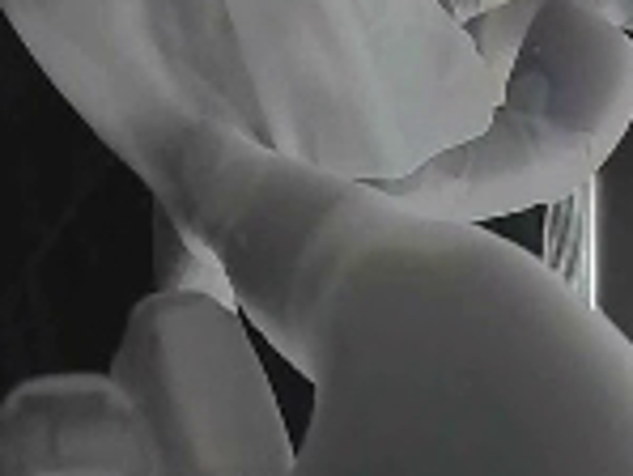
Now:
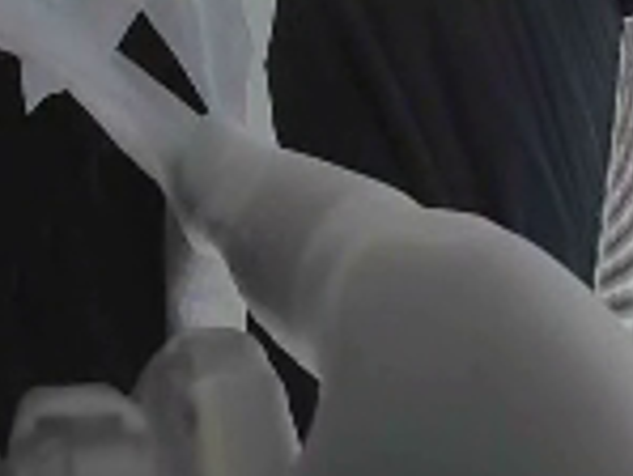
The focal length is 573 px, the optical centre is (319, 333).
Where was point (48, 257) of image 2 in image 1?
out of view
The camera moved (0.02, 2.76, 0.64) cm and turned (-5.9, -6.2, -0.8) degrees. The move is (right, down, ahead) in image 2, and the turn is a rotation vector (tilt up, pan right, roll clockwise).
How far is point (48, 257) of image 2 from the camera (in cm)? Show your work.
Match in image 1: out of view, so can't triangulate
Depth by eye: about 53.3 cm
